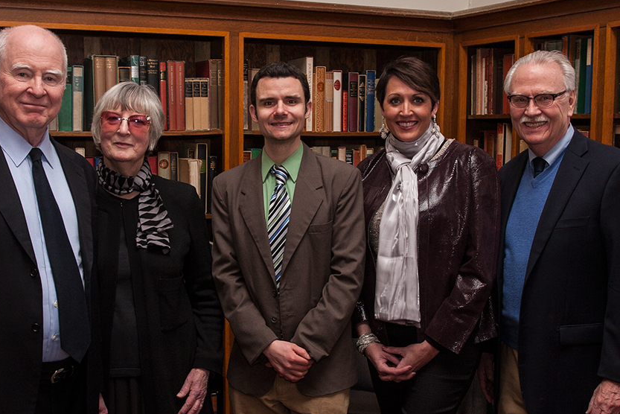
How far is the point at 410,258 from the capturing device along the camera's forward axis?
1981 mm

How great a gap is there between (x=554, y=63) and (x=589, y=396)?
1.08m

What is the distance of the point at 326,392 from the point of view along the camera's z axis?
6.30 feet

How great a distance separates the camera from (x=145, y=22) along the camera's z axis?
2.82m

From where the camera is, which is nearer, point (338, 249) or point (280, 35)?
point (338, 249)

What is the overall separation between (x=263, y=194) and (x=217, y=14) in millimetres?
1357

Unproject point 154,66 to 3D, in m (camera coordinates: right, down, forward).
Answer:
(-0.79, -0.71, 2.94)

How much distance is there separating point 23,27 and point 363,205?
1.21 meters

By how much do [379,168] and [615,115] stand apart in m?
1.31

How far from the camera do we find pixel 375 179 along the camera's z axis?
7.13ft

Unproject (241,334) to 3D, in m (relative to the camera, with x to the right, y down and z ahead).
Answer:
(-0.22, 0.42, 1.91)

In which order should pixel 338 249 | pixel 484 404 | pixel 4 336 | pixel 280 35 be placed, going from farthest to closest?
pixel 280 35 → pixel 484 404 → pixel 338 249 → pixel 4 336

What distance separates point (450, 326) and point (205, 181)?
1.64 meters

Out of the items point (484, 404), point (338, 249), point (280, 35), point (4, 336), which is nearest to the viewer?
point (4, 336)

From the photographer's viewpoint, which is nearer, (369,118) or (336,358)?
(336,358)

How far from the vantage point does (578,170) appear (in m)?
1.86

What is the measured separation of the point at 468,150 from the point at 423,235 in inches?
13.4

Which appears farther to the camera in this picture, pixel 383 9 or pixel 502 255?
pixel 383 9

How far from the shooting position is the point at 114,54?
10.3 ft

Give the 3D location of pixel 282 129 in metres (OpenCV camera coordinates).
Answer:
(-0.09, -0.26, 1.96)

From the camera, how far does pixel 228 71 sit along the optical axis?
299 centimetres

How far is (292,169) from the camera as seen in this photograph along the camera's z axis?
6.59 feet

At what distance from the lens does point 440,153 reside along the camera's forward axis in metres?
2.06
